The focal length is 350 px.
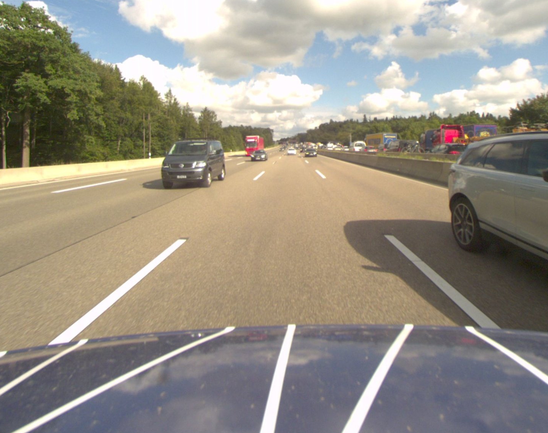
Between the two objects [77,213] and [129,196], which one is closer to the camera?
[77,213]

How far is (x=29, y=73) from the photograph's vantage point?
45625 mm

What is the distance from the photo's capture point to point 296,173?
21.7m

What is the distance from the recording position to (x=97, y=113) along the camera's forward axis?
161 ft

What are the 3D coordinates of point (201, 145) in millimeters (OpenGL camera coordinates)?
(-3105, 3109, -14878)

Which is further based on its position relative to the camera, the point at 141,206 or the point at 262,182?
the point at 262,182

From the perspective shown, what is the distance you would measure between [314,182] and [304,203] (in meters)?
6.18

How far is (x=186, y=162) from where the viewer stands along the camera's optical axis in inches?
543

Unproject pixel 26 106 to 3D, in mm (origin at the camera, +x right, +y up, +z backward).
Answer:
(-31303, 14113, -43900)

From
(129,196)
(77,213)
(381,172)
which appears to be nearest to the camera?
(77,213)

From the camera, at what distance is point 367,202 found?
33.4ft

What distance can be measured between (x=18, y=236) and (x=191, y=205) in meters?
4.22

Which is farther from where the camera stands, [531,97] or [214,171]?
[531,97]

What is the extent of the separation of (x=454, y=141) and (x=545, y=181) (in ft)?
113

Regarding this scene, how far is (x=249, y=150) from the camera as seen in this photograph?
67.0 m

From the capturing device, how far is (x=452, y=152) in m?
5.51

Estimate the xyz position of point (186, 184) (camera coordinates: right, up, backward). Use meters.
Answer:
(-4.17, 1.63, -16.92)

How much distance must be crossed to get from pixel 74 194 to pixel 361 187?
11599 mm

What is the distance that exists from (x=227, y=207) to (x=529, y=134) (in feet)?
77.1

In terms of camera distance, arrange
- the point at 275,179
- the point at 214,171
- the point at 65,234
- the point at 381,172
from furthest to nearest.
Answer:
the point at 381,172 > the point at 275,179 > the point at 214,171 > the point at 65,234

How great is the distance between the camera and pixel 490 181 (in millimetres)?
4647

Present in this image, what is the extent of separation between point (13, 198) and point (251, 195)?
9086 millimetres

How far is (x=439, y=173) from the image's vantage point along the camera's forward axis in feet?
17.3
